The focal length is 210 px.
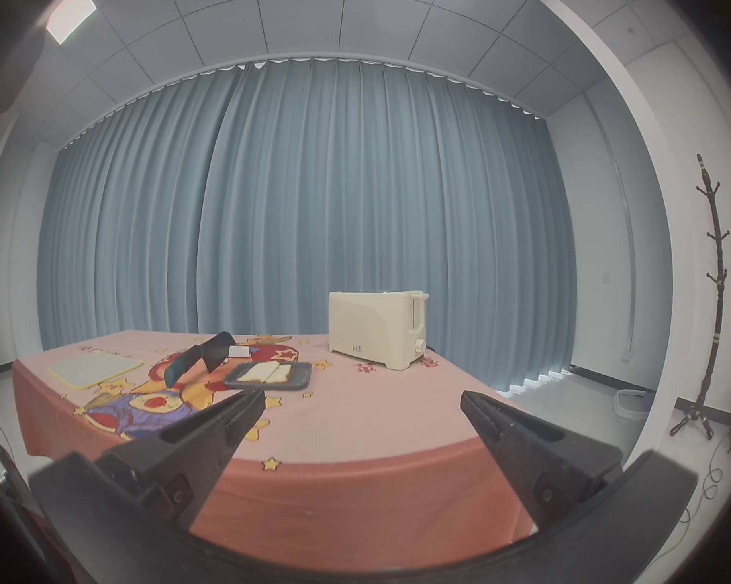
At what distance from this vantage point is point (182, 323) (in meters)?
1.061

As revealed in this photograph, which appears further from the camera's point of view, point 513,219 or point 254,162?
point 513,219

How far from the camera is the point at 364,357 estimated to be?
0.452 meters

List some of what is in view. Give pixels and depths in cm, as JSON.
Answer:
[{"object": "bread", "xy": [267, 373], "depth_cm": 34.5}]

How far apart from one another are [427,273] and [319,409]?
1.155 metres

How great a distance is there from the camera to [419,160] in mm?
1234

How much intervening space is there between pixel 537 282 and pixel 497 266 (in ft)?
1.586

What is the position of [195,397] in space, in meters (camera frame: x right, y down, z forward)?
(-0.272, 0.169, 0.255)

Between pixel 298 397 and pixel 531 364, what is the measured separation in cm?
203.9

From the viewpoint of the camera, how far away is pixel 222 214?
1.117 metres

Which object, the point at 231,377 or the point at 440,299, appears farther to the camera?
the point at 440,299

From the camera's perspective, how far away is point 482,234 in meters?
1.340

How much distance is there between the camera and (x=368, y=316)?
0.438 m

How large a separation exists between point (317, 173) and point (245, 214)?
20.44 inches

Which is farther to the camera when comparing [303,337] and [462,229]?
[462,229]

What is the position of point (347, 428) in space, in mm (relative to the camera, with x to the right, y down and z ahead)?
(-22, 167, 227)

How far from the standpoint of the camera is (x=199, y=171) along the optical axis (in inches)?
40.45

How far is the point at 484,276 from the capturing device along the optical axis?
135.1 centimetres
